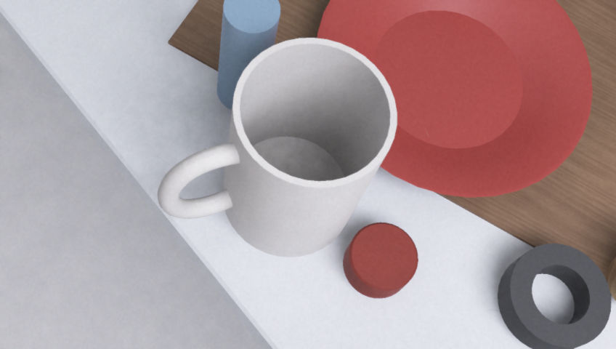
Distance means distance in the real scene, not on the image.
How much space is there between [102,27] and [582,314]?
12.30 inches

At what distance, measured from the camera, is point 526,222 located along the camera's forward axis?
18.47 inches

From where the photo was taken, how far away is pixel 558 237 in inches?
18.44

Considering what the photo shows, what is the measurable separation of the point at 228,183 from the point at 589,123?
0.230 m

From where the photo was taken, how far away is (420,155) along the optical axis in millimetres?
464

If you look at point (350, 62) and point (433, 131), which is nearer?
point (350, 62)

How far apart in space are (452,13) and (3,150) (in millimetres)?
1015

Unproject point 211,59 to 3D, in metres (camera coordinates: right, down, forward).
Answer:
(-0.056, -0.066, 0.479)

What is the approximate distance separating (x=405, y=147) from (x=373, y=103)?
0.085 m

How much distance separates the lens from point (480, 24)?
1.672ft

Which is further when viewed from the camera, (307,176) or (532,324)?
(307,176)

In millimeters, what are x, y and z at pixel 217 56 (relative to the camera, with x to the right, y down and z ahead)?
(-53, -69, 481)

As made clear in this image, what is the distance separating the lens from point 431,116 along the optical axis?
481mm

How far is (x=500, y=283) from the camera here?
0.450m

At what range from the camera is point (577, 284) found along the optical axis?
0.447 meters

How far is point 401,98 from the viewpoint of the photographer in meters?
0.483

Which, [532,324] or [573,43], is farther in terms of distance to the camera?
[573,43]
